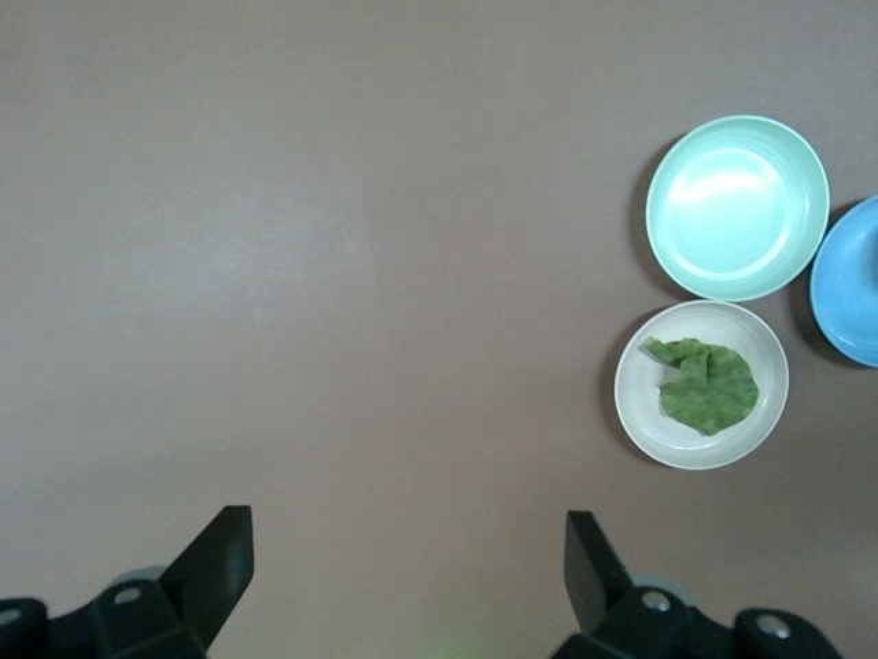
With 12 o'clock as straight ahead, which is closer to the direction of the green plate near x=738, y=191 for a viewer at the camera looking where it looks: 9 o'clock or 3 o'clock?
3 o'clock

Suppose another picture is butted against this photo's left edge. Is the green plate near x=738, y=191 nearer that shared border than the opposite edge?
no

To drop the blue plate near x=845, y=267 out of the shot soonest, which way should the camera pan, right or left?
left

